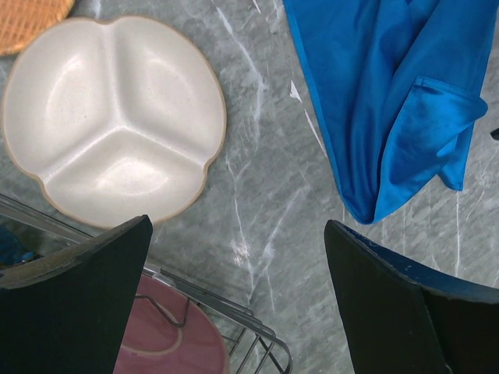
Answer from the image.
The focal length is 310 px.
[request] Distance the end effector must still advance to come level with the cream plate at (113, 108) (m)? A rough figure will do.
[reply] about 0.17 metres
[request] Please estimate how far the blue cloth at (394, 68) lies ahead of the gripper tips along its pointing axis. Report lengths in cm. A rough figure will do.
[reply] about 23 centimetres
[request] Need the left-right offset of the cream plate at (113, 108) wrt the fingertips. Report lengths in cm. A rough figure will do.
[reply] left 13 centimetres
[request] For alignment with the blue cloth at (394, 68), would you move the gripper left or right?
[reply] right
